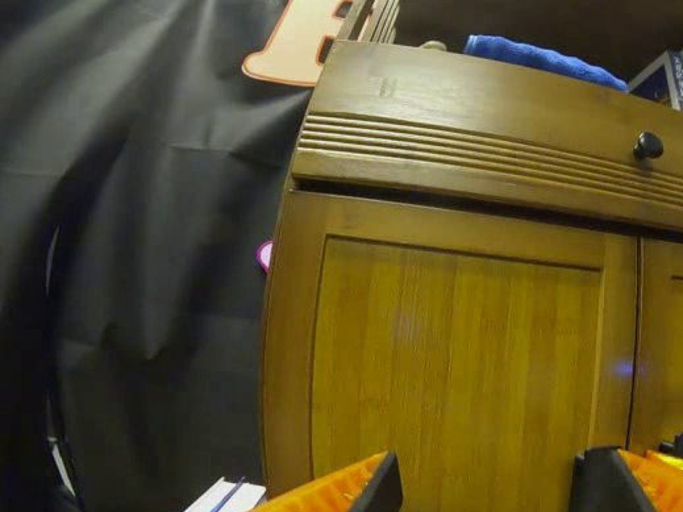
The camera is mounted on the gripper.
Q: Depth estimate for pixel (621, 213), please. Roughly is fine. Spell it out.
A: two hundred sixty-four millimetres
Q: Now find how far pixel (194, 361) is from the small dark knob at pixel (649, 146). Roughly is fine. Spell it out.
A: six hundred eighty-five millimetres
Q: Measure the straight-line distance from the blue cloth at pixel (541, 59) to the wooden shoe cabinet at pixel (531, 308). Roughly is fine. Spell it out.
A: two hundred sixty-seven millimetres
